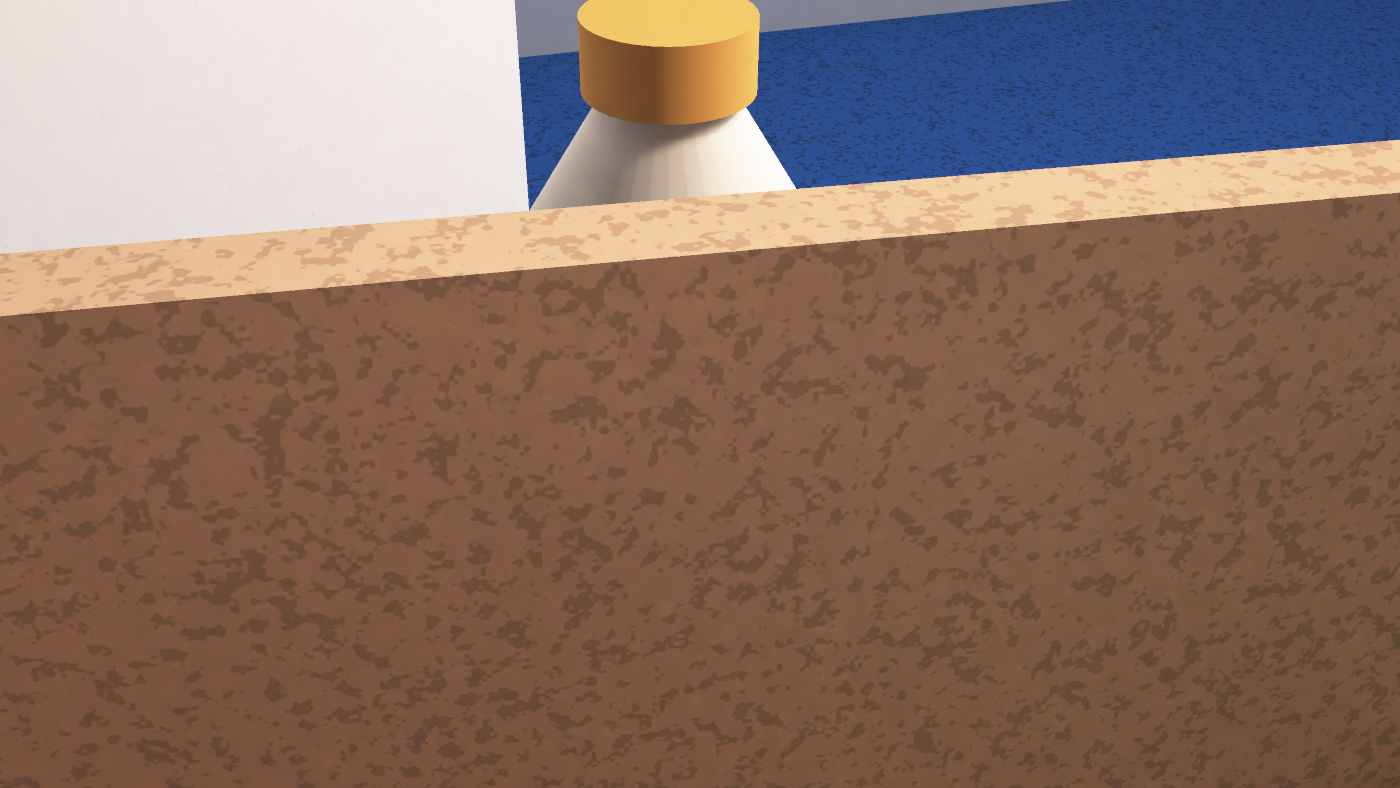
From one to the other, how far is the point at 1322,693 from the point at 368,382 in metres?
0.136

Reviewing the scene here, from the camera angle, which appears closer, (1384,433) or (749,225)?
(749,225)

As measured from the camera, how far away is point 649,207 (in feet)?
0.457

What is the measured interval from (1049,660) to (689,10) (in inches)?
4.75

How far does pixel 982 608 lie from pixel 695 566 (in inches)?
1.47

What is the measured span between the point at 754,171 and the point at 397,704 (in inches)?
4.51

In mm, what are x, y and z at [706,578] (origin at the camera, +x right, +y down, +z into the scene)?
(1, 21, 155)

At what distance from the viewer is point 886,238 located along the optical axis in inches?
5.29

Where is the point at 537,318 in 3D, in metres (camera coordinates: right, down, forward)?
(-0.015, -0.007, 0.132)

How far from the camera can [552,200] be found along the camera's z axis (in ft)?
0.785

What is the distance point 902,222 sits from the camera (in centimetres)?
13.7

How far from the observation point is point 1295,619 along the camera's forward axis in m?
0.179

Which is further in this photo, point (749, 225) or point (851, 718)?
point (851, 718)

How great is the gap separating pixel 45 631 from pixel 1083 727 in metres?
0.126

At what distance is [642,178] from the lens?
22.8 cm

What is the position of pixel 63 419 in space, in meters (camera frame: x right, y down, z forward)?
(-0.059, 0.002, 0.128)

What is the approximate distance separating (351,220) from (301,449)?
364 mm

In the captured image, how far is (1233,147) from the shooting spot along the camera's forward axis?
2.362 metres

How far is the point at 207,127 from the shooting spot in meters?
0.431

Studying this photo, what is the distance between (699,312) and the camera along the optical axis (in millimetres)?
135

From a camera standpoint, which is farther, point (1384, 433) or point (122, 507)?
point (1384, 433)
